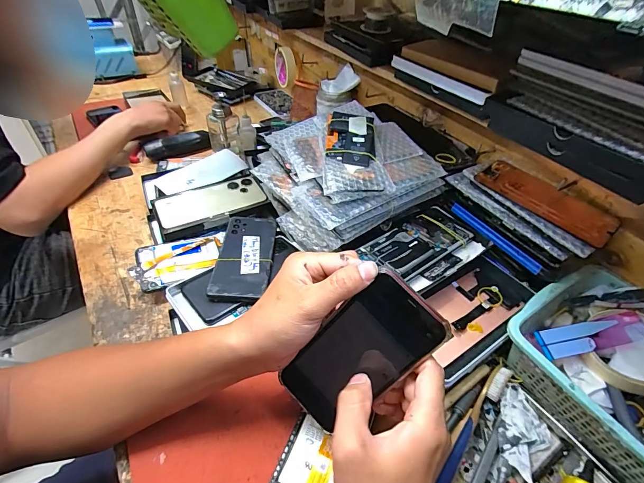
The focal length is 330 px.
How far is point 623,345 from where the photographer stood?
13.97 inches

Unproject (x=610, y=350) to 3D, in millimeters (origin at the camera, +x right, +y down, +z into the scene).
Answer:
(309, 116, 357)

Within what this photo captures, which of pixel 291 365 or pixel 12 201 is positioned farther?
pixel 12 201

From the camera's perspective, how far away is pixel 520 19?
0.438 meters

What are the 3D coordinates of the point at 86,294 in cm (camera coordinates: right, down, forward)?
(-31.1, 7.0, 44.3)

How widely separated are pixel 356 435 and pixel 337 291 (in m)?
0.099

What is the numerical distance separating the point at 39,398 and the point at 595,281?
0.606 m

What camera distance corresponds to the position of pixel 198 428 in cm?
33.4

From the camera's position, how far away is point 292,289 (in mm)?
271

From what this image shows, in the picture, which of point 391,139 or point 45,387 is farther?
point 391,139

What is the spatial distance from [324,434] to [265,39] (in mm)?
995

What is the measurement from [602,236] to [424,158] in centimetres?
22.1

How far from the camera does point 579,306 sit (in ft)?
1.343

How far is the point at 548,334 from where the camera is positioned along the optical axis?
14.36 inches

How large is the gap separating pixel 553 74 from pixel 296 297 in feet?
1.120

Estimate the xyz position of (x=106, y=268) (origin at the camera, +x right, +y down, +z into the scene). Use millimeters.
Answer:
(-307, 38, 474)

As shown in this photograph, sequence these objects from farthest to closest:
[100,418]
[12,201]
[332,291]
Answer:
1. [12,201]
2. [100,418]
3. [332,291]

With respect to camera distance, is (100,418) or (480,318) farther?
(480,318)

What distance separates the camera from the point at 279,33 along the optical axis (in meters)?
0.856

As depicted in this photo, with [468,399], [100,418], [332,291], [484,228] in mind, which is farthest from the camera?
[484,228]

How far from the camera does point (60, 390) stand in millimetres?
289

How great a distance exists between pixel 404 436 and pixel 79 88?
44.12 inches

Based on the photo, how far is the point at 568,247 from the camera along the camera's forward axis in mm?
369
